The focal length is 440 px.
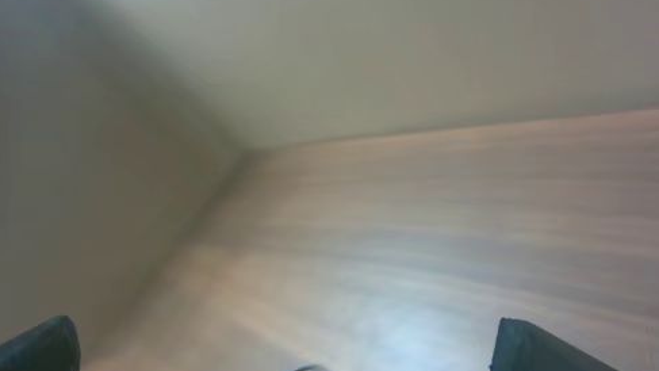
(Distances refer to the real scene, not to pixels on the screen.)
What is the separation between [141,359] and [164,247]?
0.919 ft

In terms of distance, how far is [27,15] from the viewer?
818mm

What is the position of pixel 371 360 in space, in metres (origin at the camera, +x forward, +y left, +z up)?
(0.469, -0.043, -0.185)

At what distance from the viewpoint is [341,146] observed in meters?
0.827

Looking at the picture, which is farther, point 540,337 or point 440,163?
point 440,163

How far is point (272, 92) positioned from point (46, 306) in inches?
24.74

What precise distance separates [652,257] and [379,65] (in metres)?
0.398

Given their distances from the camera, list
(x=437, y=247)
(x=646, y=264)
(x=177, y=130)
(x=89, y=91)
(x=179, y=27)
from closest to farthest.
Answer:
1. (x=646, y=264)
2. (x=437, y=247)
3. (x=179, y=27)
4. (x=89, y=91)
5. (x=177, y=130)

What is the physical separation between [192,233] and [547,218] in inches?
29.93

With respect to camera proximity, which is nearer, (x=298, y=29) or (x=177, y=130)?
(x=298, y=29)

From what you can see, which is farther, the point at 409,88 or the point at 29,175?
the point at 29,175

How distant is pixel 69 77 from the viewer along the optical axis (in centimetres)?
86.2

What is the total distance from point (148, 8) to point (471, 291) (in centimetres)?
76.0

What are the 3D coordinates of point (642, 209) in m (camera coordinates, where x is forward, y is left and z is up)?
(0.407, -0.273, -0.021)

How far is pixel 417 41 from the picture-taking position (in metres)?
0.571

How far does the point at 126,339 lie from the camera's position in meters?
0.849

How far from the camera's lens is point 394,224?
0.593 meters

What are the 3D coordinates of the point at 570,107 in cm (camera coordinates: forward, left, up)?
(53.7, -28.2, 9.2)

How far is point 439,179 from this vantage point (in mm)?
596

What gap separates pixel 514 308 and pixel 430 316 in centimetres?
8.3

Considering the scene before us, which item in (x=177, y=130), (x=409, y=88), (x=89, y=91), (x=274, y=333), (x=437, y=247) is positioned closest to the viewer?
(x=437, y=247)

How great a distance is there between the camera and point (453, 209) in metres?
0.544

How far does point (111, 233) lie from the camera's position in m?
0.915
